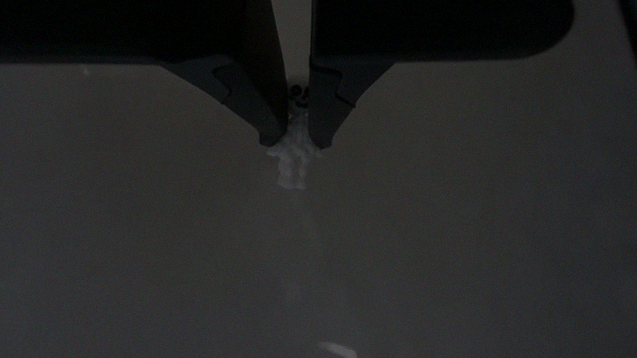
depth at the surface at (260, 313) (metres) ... 0.15
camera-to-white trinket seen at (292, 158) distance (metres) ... 0.11
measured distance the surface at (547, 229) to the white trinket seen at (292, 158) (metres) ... 0.20
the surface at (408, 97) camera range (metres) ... 0.18
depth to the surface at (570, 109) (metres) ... 0.22
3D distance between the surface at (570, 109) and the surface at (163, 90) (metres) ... 0.25
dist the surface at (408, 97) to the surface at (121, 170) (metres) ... 0.15
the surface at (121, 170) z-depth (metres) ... 0.14
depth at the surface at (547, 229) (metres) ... 0.21
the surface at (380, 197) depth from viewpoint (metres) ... 0.17
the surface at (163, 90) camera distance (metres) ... 0.14
